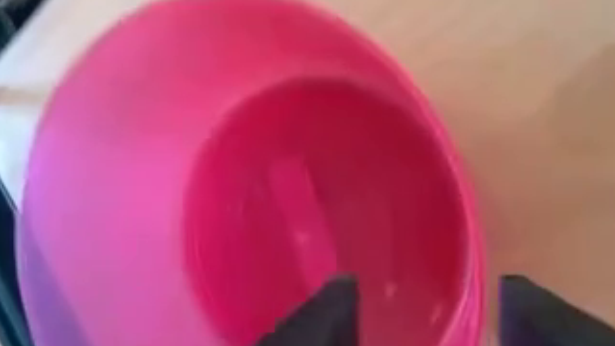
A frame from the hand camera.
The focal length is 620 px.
Question: Which one is more distant from the lens: the point at (467, 316) or the magenta bowl located at (250, 206)? Reply in plain English.
Answer: Between the point at (467, 316) and the magenta bowl located at (250, 206), the greater distance from the camera belongs to the magenta bowl located at (250, 206).

Question: How far back from the lens is the point at (441, 25)? Reply in plain English.
Answer: Looking through the camera, the point at (441, 25) is about 15.6 cm away.

Question: I'd like the distance from the camera to the point at (39, 170). Reply in plain English.
Answer: From where the picture was taken, the point at (39, 170) is about 19.3 cm away.

Question: Quick check: how far is the point at (387, 154) from the magenta bowl located at (250, 206)? Reply in plain English.
Answer: The vector from the point at (387, 154) to the magenta bowl located at (250, 206) has a length of 4.7 cm.

Question: Say which is nearer to the lens: the point at (225, 270) or the point at (442, 89). Reply in plain English.
Answer: The point at (225, 270) and the point at (442, 89) differ in depth, and the closer of them is the point at (442, 89).

Question: Is the point at (312, 66) more than 7 cm from where the picture was taken? Return a boolean.
Answer: True

Question: The point at (387, 154) closer than 7.1 cm to the lens? Return a boolean.
Answer: False

